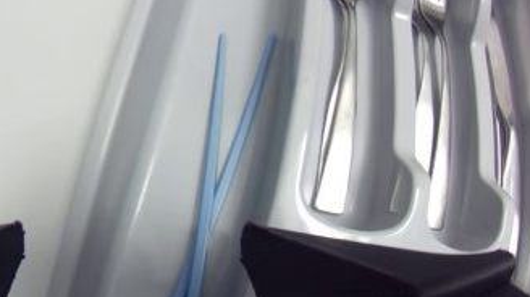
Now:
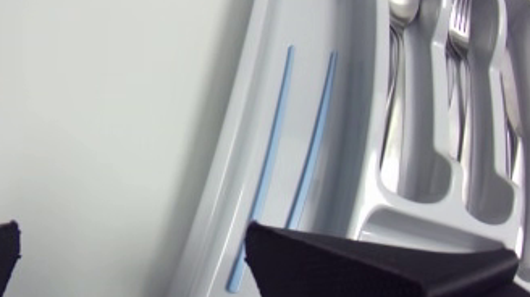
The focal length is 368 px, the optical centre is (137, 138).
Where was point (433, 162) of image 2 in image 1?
[396, 166]
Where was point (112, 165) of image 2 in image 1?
[6, 183]
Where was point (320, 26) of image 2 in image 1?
[249, 3]
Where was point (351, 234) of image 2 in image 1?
hidden
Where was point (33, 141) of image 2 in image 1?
out of view
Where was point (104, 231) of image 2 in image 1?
out of view
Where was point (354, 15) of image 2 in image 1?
out of view
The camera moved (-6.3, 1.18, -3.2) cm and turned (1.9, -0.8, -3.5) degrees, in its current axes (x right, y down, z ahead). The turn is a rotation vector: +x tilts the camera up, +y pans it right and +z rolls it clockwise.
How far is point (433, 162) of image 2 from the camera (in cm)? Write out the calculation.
Match in image 1: (396, 166)
Lens distortion: too large to triangulate
Depth by eye: about 18.0 cm
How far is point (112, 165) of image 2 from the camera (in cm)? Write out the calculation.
Match in image 1: (6, 183)
Lens distortion: too large to triangulate
Depth by eye: about 24.9 cm
